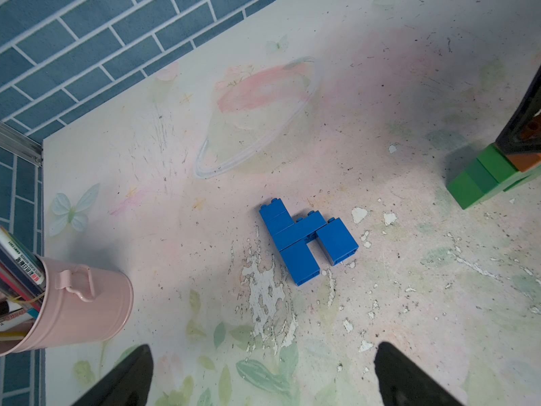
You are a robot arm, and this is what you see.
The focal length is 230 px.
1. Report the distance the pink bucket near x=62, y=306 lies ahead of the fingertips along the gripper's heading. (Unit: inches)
approximately 4.4 inches
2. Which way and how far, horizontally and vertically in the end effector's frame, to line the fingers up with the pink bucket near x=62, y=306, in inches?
left: 8.3 inches, then down: 3.8 inches
